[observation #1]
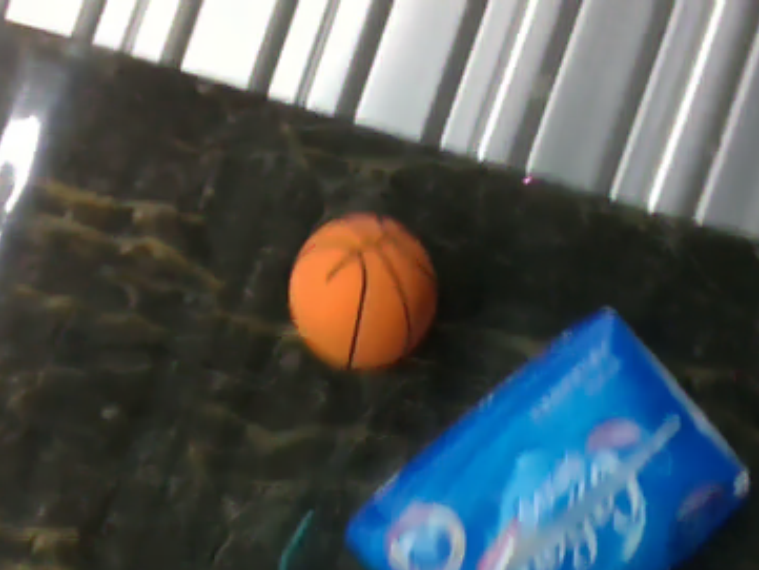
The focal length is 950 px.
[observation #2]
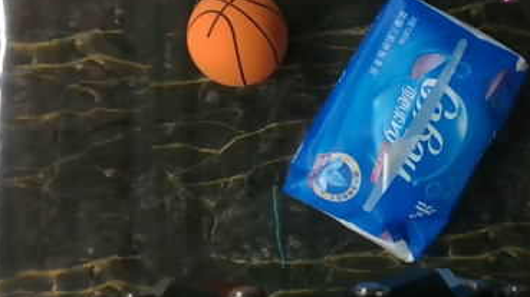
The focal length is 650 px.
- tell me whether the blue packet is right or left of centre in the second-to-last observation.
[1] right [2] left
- 1
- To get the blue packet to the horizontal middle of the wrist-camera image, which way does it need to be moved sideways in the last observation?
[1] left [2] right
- 1
